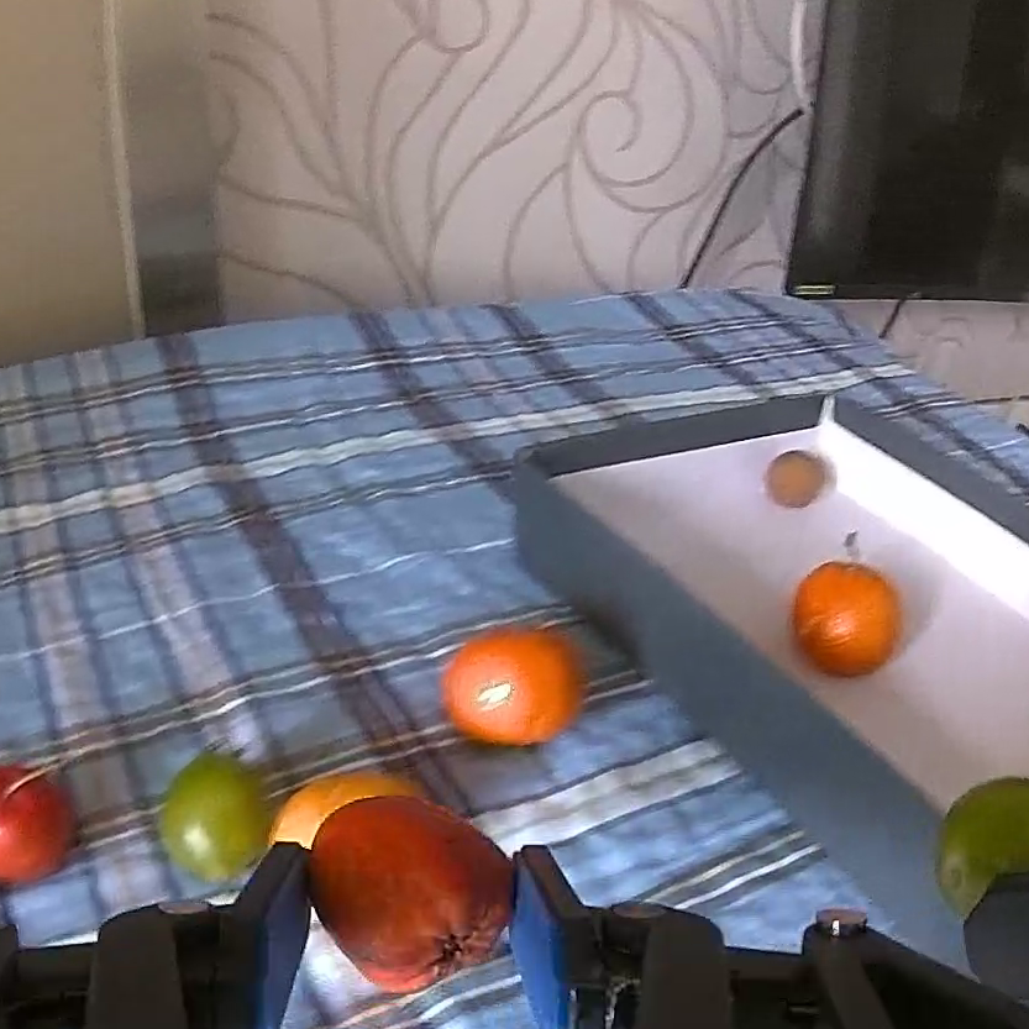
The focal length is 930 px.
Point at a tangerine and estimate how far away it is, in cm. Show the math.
Location: (515, 686)
Endpoints: (441, 691), (585, 683)
Size in pixels = √((585 − 441)² + (691 − 683)²) = 144 px
Physical size ≈ 4.0 cm
Distance = focal length × physical size / size in pixels = 930 × 4.0 / 144 = 25.8 cm
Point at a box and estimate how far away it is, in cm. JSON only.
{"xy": [709, 668], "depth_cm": 25.3}
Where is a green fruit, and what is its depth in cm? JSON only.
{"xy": [213, 814], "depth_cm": 22.2}
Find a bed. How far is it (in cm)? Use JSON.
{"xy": [117, 570], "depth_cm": 33.4}
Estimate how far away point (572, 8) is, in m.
0.543
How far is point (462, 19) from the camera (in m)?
0.525
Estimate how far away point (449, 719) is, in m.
0.275
